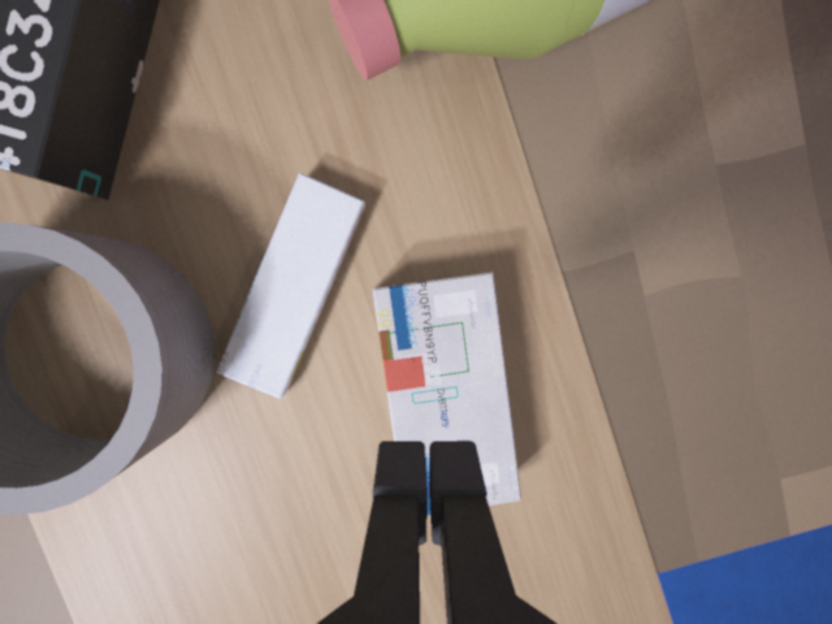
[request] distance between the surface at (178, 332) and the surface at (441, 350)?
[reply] about 3.8 in
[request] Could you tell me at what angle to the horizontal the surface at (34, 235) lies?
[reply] about 0 degrees
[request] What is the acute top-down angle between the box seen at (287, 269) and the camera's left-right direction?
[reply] about 67 degrees
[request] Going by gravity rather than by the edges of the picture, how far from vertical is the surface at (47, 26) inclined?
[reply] about 90 degrees
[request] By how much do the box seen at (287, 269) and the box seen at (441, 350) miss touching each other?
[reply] about 0.7 in
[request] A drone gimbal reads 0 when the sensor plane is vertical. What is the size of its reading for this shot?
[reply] about 85 degrees
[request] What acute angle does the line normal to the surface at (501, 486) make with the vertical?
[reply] about 0 degrees
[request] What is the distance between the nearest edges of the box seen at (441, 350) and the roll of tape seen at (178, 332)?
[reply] about 2.7 in
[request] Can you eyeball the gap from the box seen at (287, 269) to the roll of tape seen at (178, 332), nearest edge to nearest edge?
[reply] about 0.2 in
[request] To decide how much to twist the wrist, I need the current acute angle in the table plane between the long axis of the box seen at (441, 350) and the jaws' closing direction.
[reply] about 82 degrees
